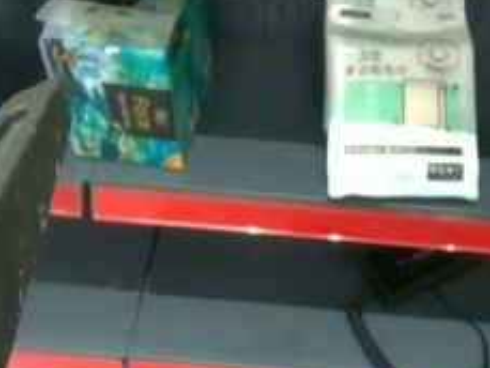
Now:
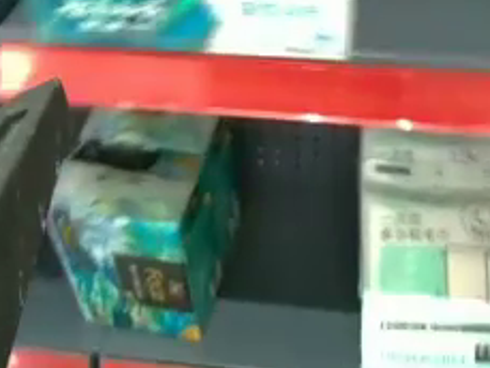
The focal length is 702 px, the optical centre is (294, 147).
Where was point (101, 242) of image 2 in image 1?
[92, 72]
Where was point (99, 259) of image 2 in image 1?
[90, 90]
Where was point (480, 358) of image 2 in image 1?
[431, 175]
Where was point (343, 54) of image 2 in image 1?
out of view
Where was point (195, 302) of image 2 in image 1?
[178, 131]
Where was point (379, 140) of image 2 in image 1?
out of view
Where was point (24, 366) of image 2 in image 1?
hidden
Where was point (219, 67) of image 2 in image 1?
out of view
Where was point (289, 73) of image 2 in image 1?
out of view
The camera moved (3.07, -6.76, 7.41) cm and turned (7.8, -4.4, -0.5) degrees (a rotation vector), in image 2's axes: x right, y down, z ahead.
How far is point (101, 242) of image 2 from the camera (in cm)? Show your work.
In image 1: (92, 72)
Lens distortion: small
Without the rotation = (92, 72) rotated by (-7.8, 4.4, 0.5) degrees = (150, 167)
Shift in y = 167 - 242 = -75 px
Pixels from centre = 167 - 147 = 20 px
Depth = (focal length * move down - pixels from centre * move ahead) / shift = (702 * (-6.76) - 20 * 7.41) / (-75) = (-4745.52 - 148.2) / (-75) = -4893.72 / (-75) = 65.2 cm
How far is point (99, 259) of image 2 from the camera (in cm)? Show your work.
In image 1: (90, 90)
Lens distortion: small
Without the rotation = (90, 90) rotated by (-7.8, 4.4, 0.5) degrees = (148, 184)
Shift in y = 184 - 259 = -75 px
Pixels from centre = 184 - 147 = 37 px
Depth = (focal length * move down - pixels from centre * move ahead) / shift = (702 * (-6.76) - 37 * 7.41) / (-75) = (-4745.52 - 274.17) / (-75) = -5019.69 / (-75) = 66.9 cm
